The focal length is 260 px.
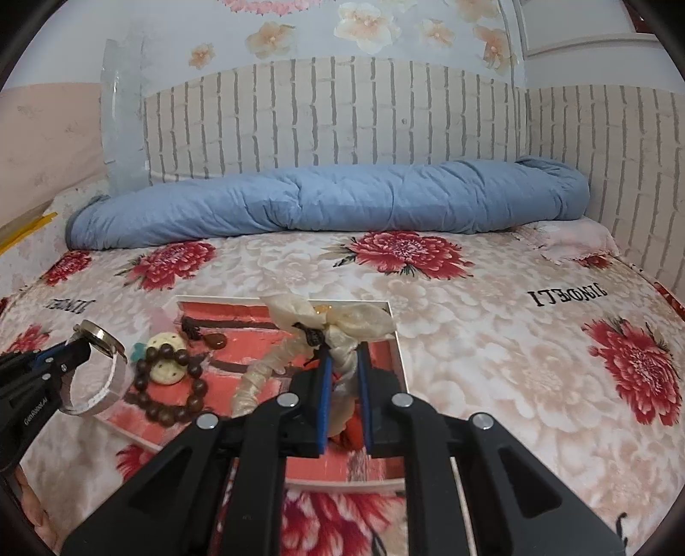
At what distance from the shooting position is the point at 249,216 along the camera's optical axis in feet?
2.151

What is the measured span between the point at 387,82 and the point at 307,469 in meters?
1.180

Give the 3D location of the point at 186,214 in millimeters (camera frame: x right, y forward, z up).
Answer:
(-447, 638, 187)

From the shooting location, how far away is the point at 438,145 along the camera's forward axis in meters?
0.970

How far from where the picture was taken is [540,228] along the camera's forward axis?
600 millimetres

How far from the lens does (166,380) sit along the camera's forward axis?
23.1 cm

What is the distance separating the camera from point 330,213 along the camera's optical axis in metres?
0.655

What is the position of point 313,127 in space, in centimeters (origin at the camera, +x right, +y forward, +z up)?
(-12.1, 92.2, 61.3)

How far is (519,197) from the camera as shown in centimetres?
61.2

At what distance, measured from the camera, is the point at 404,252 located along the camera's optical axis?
1.849ft

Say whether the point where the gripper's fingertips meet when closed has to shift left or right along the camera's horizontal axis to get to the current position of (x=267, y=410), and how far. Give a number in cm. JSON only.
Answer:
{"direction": "left", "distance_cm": 2.3}

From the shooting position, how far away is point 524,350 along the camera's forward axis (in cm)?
28.4

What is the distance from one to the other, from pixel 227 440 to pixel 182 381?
0.841 ft

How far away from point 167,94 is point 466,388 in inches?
56.07

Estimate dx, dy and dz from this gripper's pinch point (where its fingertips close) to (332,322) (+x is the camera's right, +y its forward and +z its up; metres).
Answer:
(-0.006, -0.010, 0.018)

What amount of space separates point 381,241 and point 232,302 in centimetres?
39.1

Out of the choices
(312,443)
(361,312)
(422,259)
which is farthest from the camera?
(422,259)

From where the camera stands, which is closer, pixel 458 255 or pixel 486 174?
pixel 458 255

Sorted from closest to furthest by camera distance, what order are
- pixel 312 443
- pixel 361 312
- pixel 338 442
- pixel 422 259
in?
1. pixel 312 443
2. pixel 361 312
3. pixel 338 442
4. pixel 422 259

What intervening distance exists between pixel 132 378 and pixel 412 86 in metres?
1.234

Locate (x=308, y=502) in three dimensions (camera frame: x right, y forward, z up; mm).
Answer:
(-28, 155, -179)

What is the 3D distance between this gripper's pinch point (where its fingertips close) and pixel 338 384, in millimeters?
23

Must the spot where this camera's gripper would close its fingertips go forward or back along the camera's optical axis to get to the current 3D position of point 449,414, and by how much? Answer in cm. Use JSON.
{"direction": "forward", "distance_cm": 9.4}

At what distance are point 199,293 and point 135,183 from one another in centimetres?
102.9

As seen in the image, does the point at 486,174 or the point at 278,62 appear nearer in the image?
the point at 486,174

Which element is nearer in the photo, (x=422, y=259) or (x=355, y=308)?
(x=355, y=308)

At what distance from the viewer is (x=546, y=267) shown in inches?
19.78
